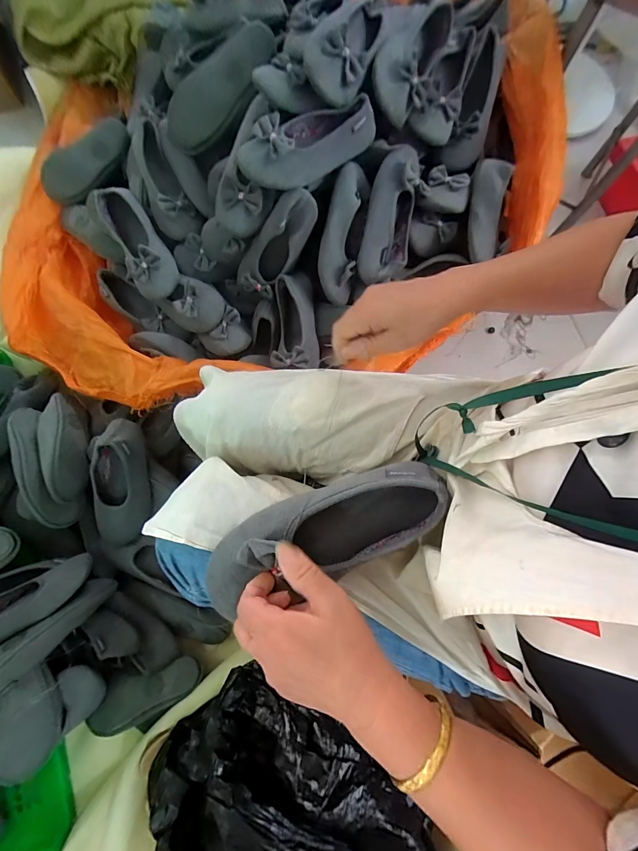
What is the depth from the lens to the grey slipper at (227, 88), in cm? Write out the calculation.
Edge pixels: (272, 31), (171, 141)
Actual size across the line of sight ≈ 29.1 cm
Size in pixels = sqrt((272 - 171)^2 + (141 - 31)^2) = 149 px
Focal length ≈ 360 px
Depth = focal length * actual size / size in pixels = 360 * 29.1 / 149 = 70.3 cm
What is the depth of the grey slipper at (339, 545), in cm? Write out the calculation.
Edge pixels: (205, 584), (443, 481)
Actual size across the line of sight ≈ 24.3 cm
Size in pixels = sqrt((443 - 205)^2 + (584 - 481)^2) = 259 px
Depth = focal length * actual size / size in pixels = 360 * 24.3 / 259 = 33.8 cm
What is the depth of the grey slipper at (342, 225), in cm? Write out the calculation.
Edge pixels: (355, 162), (330, 303)
Actual size across the line of sight ≈ 27.0 cm
Size in pixels = sqrt((355 - 330)^2 + (303 - 162)^2) = 143 px
Depth = focal length * actual size / size in pixels = 360 * 27.0 / 143 = 68.0 cm
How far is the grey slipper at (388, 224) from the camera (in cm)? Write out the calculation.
Edge pixels: (405, 144), (377, 283)
Actual size across the line of sight ≈ 26.2 cm
Size in pixels = sqrt((405 - 377)^2 + (283 - 144)^2) = 142 px
Depth = focal length * actual size / size in pixels = 360 * 26.2 / 142 = 66.4 cm
